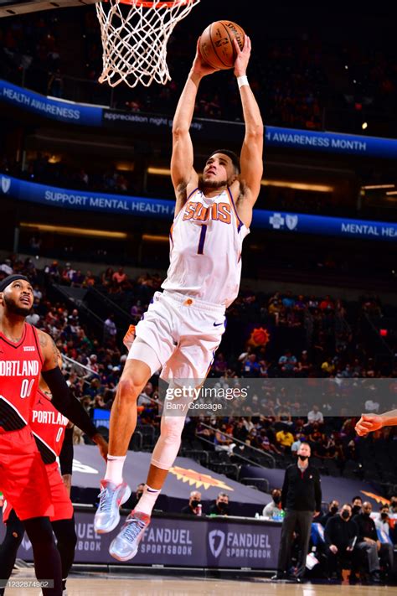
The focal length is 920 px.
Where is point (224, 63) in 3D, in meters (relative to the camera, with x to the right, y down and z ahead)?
(0.17, -1.54, 6.04)

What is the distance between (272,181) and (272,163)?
2.43ft

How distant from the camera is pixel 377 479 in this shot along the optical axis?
21.8 meters

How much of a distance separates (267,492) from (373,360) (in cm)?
974

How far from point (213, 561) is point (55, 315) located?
9636 millimetres

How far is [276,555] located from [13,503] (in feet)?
31.8

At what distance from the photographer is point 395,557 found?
1647 centimetres

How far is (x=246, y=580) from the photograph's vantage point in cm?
1377

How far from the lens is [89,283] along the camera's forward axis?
27.0 meters

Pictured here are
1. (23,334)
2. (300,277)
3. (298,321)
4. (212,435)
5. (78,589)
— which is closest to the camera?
(23,334)

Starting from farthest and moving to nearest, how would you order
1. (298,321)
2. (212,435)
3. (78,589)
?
(298,321)
(212,435)
(78,589)

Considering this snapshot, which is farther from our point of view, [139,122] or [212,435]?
[139,122]

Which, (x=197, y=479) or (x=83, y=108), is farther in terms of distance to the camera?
(x=83, y=108)

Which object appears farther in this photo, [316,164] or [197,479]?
[316,164]

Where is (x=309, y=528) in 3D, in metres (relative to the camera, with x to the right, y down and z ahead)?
(1.70, 3.52, 14.03)

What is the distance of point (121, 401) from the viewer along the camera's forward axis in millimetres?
5363

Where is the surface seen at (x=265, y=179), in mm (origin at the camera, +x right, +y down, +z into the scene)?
(2621, -4648, 36125)

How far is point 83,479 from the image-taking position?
1509 cm

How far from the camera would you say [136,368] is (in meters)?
5.46

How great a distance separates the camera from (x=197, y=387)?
5887 mm

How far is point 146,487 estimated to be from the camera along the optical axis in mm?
5848

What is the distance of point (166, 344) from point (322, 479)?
15352mm

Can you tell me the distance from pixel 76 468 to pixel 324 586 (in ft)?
15.4
